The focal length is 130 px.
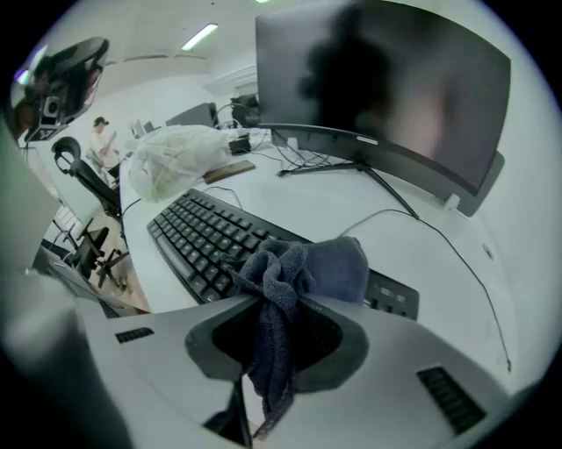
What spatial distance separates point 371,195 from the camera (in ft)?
0.89

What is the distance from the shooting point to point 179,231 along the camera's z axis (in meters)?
0.18

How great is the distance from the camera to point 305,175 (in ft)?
1.09

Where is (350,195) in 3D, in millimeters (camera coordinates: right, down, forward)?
(154, -66, 268)

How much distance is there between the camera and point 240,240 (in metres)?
0.17

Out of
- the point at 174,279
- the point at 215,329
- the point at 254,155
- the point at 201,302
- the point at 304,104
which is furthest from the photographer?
the point at 254,155

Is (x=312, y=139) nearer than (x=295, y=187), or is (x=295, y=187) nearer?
(x=295, y=187)

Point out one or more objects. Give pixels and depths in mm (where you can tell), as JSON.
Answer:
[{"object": "dark blue cloth", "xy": [299, 271], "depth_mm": 107}, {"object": "monitor", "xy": [385, 87]}, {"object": "black keyboard", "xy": [207, 241], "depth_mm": 167}]

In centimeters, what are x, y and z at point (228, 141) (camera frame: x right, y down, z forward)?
(-20.6, -33.7, 45.8)

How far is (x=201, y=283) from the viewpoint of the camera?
12.9 centimetres

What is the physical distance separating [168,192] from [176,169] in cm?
6.5

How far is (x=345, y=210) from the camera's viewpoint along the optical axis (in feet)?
0.77

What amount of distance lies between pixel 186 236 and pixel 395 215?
383mm

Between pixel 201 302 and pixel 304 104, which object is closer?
pixel 201 302

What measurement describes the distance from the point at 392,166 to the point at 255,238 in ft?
1.49

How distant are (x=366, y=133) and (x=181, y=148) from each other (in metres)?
0.46

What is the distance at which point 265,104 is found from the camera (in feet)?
0.97

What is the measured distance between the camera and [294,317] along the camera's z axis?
86 mm
